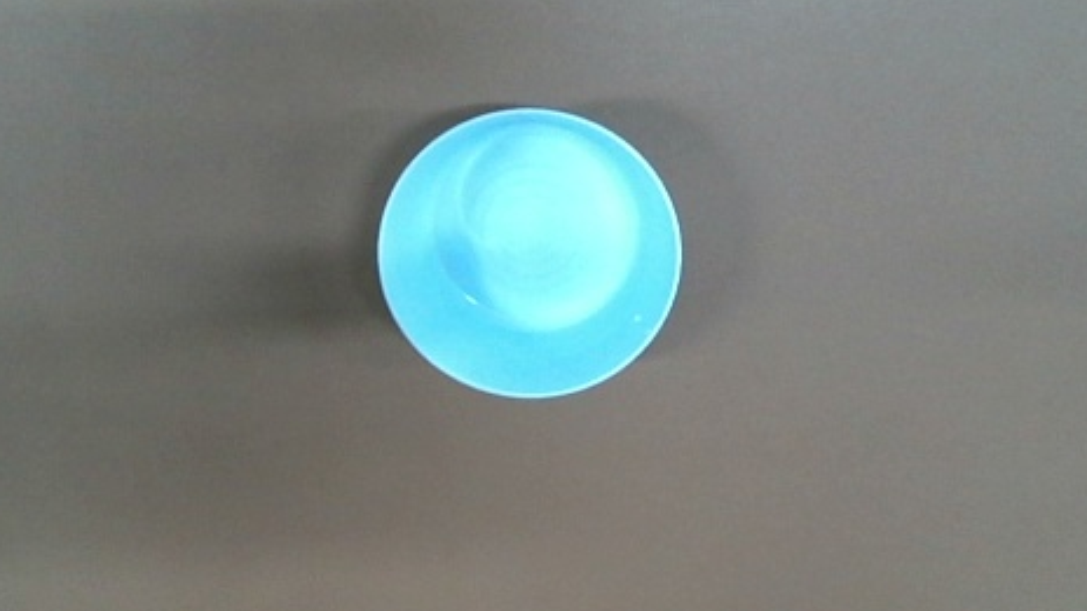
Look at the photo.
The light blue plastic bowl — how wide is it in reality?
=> ~4.8 inches
